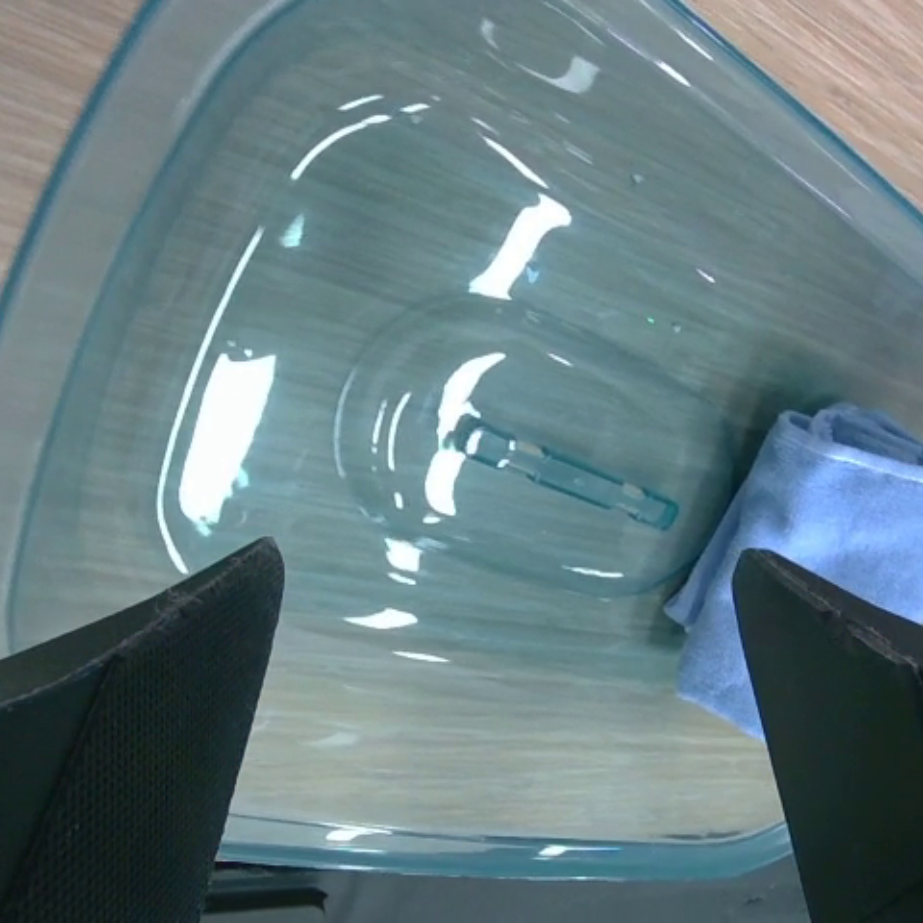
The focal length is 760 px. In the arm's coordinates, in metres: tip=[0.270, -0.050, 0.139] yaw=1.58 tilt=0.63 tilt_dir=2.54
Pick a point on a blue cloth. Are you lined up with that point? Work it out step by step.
Blue cloth: at (845, 495)
Spot straight below the gripper: (374, 390)
Gap right in the image ≈ 0.168 m
Gap up in the image ≈ -0.045 m
Image right, in the arm's axes = (cos(yaw), sin(yaw)) = (cos(1.58), sin(1.58)) = (-0.009, 1.000)
Image up, in the arm's axes = (-sin(yaw), cos(yaw)) = (-1.000, -0.009)
Move = gap right × image right + gap up × image up = 0.168 × (-0.009, 1.000) + (-0.045) × (-1.000, -0.009) = (0.043, 0.168) m
New position = tip + move = (0.270, -0.050) + (0.043, 0.168) = (0.313, 0.118) m
Length of the move = √(0.043² + 0.168²) = 0.173 m
Lined up (within 0.02 m)? 0.173 ≥ 0.02, so no
